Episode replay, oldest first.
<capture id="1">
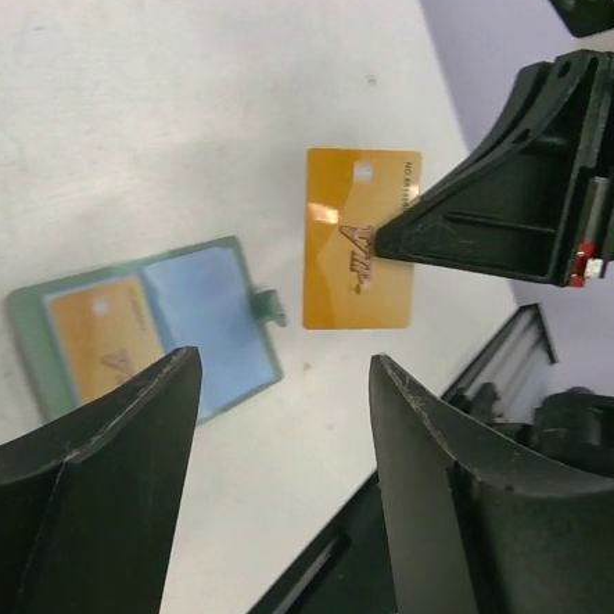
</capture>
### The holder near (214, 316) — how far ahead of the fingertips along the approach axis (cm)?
12.4 centimetres

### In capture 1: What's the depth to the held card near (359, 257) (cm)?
25.3 centimetres

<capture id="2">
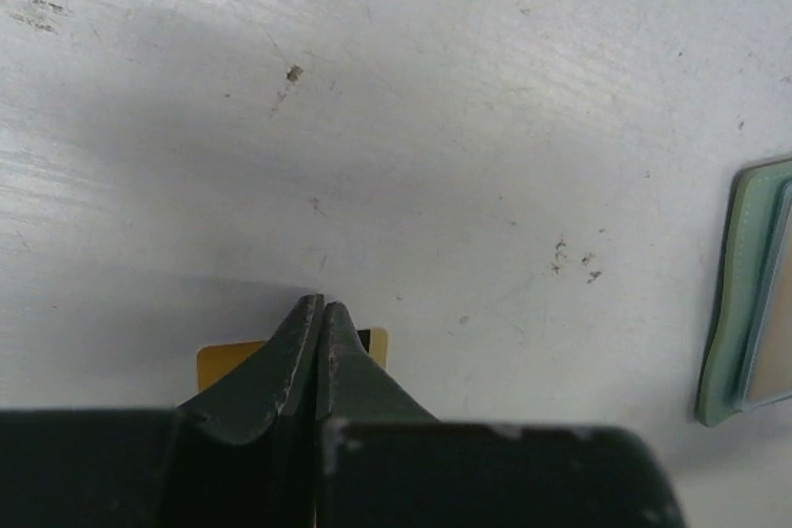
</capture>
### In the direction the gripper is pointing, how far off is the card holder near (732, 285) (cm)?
3.0 centimetres

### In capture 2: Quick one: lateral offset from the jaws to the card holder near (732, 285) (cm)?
13.8 centimetres to the right

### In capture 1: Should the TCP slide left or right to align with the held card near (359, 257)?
right

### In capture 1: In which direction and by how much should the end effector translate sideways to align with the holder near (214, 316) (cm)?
5.0 centimetres to the left

